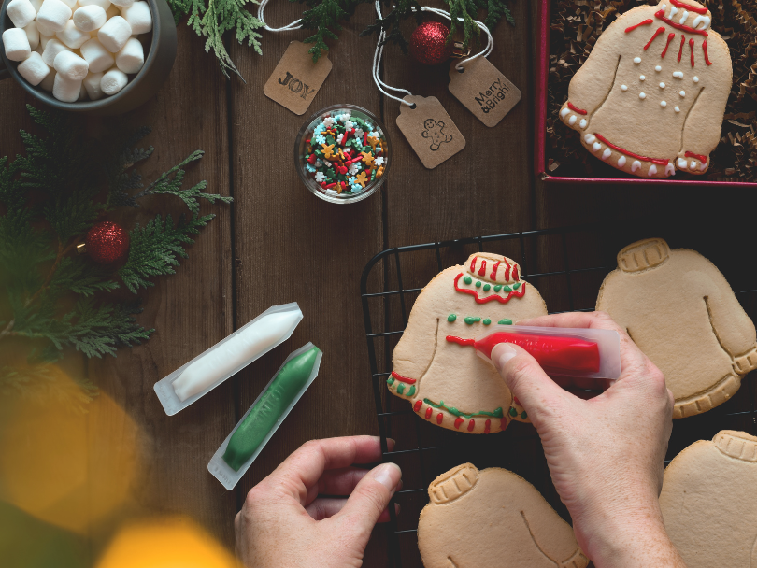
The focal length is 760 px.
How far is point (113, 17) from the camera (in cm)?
40.0
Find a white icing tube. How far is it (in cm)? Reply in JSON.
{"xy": [227, 358], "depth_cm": 43.4}
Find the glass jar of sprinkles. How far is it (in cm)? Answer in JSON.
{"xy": [342, 153], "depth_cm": 42.8}
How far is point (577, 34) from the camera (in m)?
0.416
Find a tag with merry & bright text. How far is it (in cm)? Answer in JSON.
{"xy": [483, 90], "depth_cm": 44.8}
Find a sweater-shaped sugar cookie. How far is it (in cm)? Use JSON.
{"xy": [454, 362], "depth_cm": 40.8}
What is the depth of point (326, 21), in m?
0.437
